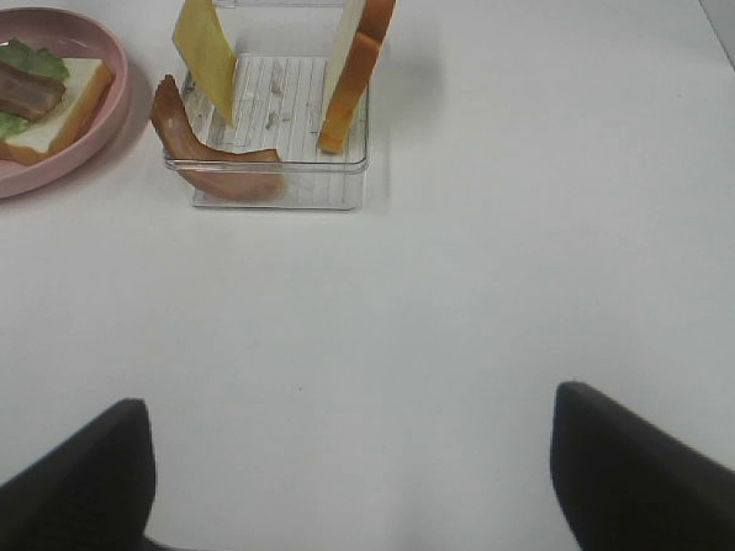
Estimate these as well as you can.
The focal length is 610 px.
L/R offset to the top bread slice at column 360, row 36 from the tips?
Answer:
Right by 1.7 cm
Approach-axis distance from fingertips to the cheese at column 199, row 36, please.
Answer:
38.7 cm
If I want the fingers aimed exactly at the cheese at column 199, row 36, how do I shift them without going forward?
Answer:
Left by 9.7 cm, up by 7.2 cm
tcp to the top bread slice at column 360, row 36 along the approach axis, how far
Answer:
30.6 cm
